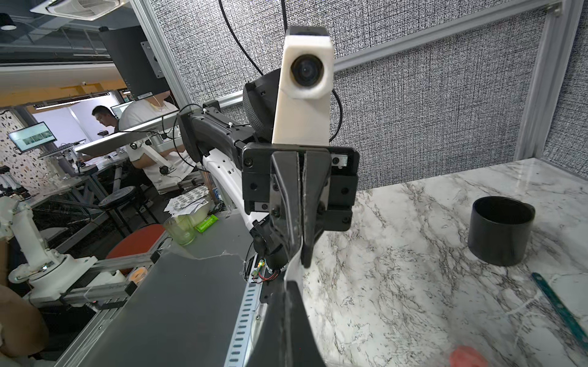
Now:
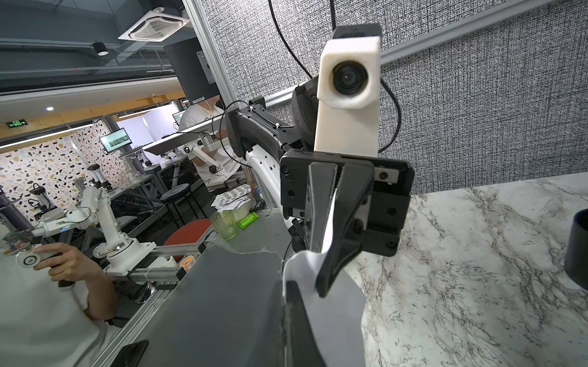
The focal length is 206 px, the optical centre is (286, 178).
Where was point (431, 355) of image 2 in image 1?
[376, 330]
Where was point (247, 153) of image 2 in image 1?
[204, 158]
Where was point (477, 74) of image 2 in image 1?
[409, 86]
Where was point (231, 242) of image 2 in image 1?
[189, 248]
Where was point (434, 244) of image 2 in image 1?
[378, 233]
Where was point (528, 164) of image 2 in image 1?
[445, 161]
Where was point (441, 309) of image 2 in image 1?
[384, 289]
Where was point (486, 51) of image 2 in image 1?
[414, 67]
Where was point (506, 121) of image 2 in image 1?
[429, 127]
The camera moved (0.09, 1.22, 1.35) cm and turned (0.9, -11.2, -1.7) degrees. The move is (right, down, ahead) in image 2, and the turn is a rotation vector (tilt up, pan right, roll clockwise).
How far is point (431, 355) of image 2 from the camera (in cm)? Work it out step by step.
Match in image 1: (376, 330)
Lens distortion: small, but non-square pixels can throw off triangulation
Depth ≈ 31.8 cm
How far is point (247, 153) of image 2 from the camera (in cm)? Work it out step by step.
Match in image 1: (204, 158)
Lens distortion: small
With the camera's turn undone = (204, 158) rotated by (-0.9, 11.2, 1.7) degrees = (248, 161)
Parallax in y = 161 − 153 = 8 px, too small to triangulate
Depth ≈ 48.8 cm
